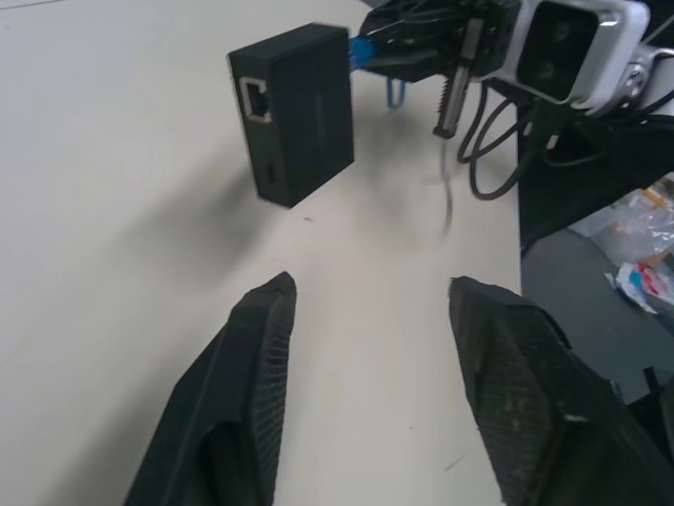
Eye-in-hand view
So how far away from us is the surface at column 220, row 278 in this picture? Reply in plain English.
The surface at column 220, row 278 sits about 19.8 cm away.
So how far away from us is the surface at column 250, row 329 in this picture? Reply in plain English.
The surface at column 250, row 329 sits about 7.3 cm away.
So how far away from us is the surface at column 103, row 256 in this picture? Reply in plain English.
The surface at column 103, row 256 sits about 17.8 cm away.
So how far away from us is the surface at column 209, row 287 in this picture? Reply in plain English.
The surface at column 209, row 287 sits about 19.2 cm away.
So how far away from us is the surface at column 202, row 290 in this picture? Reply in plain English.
The surface at column 202, row 290 sits about 19.0 cm away.
